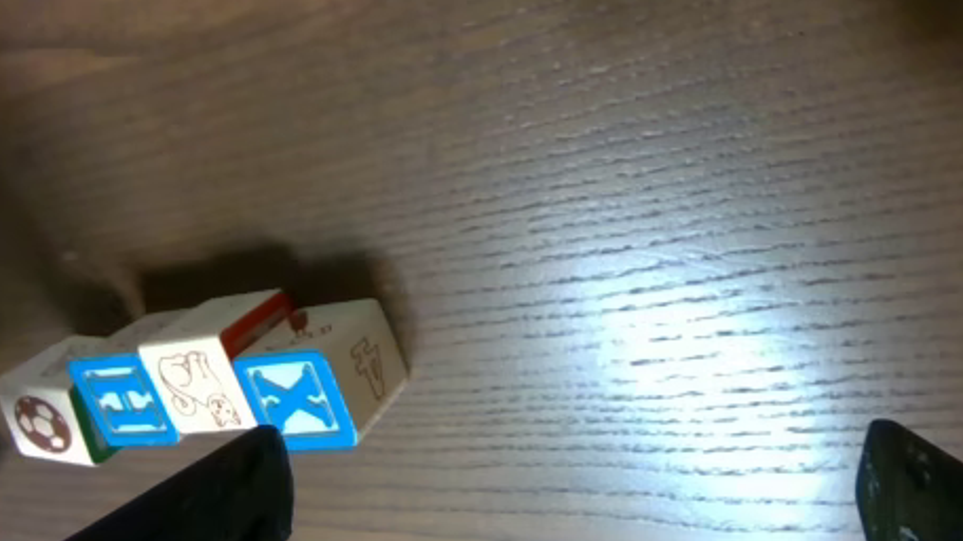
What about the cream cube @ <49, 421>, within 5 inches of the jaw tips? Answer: No.
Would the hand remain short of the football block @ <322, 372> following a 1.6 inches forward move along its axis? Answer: Yes.
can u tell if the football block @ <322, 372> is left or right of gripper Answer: left
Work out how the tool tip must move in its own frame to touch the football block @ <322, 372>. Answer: Left by 2.4 inches; down by 1.3 inches; forward by 2.8 inches.
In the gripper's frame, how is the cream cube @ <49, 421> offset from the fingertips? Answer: Left by 6.2 inches; down by 2.7 inches; forward by 3.6 inches.
